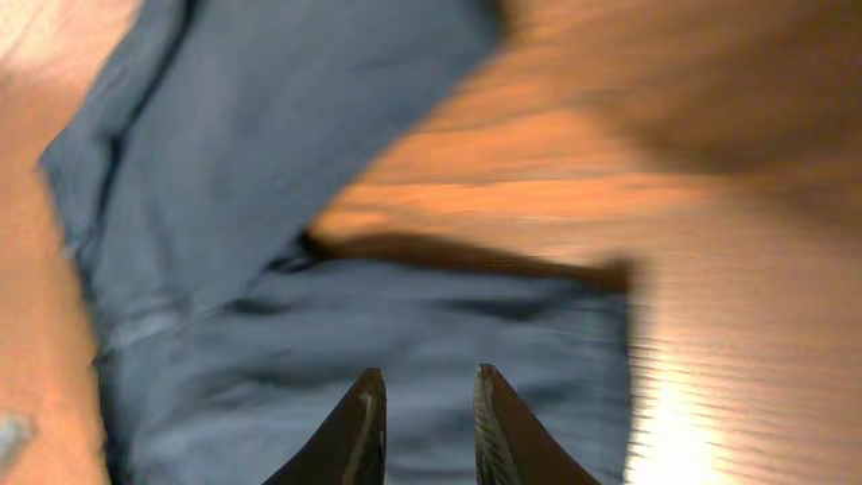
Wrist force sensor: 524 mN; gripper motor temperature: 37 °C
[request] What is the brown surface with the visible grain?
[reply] It looks like a wooden surface, such as a tabletop or floor.
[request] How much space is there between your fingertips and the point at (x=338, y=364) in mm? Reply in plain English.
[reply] Straight-line range from the fingertips to the point at (x=338, y=364): 169 mm.
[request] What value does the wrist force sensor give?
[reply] 524 mN
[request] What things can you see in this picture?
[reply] A crumpled piece of dark cloth on a wooden surface, with the gripper's two fingertips at the bottom edge.
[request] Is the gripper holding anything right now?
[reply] No, its fingers are open with nothing gripped between them.
